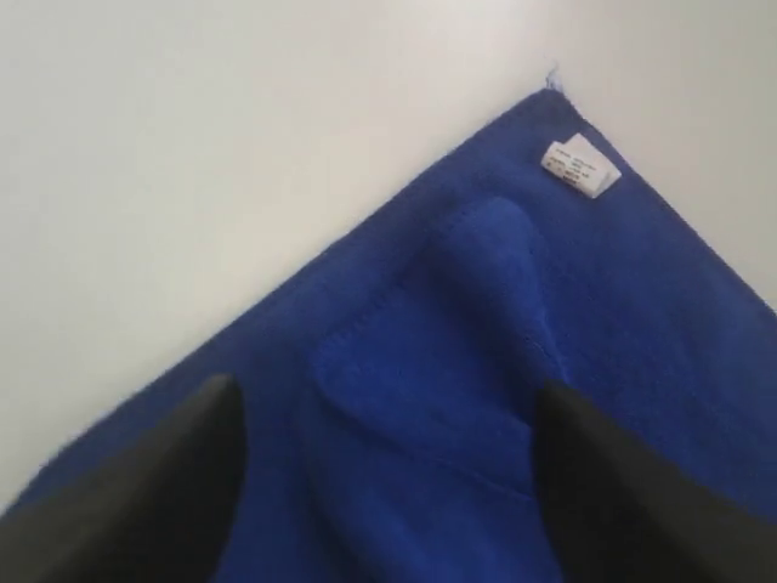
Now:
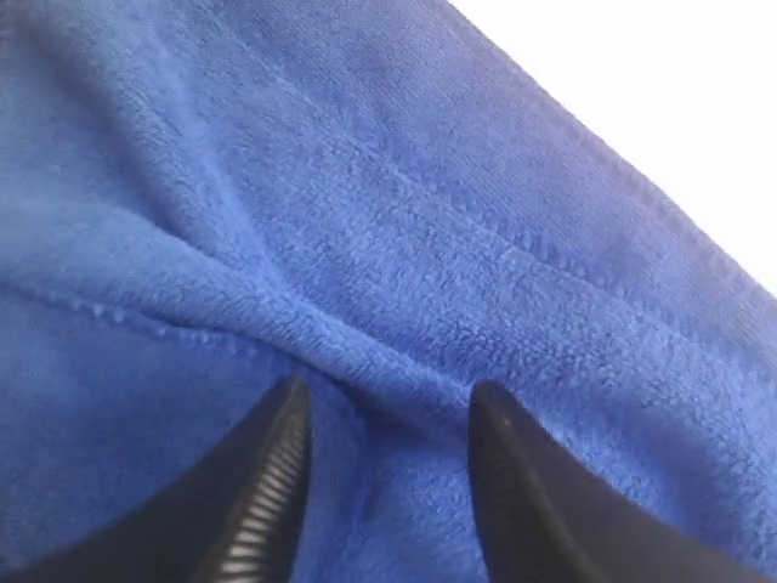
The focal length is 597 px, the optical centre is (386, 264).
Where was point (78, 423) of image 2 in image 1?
out of view
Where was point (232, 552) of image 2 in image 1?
on the gripper
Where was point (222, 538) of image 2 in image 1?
on the gripper
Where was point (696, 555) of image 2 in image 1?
on the gripper
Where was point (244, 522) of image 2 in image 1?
on the gripper
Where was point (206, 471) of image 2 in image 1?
on the gripper
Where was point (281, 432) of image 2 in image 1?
on the gripper
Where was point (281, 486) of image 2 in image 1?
on the gripper
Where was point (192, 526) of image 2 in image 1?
on the gripper
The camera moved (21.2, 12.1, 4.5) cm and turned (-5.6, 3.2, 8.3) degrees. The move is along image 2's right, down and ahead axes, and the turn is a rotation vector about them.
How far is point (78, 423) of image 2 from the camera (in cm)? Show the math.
In image 1: out of view, so can't triangulate
Depth by eye ≈ 12.6 cm
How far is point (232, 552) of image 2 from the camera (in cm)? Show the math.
In image 1: it moves with the camera, so can't triangulate
Depth by eye ≈ 6.7 cm
